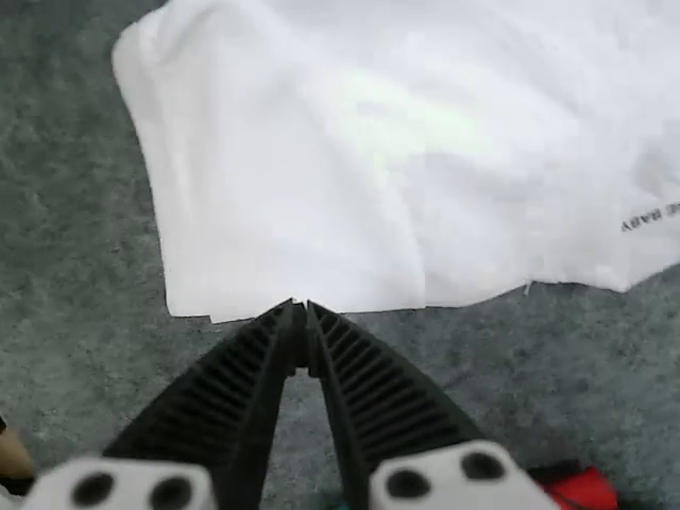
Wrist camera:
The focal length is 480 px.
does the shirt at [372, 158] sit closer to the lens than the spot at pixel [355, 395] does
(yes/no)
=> no
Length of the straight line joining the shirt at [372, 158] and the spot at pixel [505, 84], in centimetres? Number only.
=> 5.1
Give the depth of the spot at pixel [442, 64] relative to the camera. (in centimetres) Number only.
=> 16.1
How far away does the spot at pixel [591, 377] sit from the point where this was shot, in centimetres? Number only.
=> 22.0
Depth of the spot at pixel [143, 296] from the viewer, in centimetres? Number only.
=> 20.3
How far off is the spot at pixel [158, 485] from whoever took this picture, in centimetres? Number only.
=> 7.2
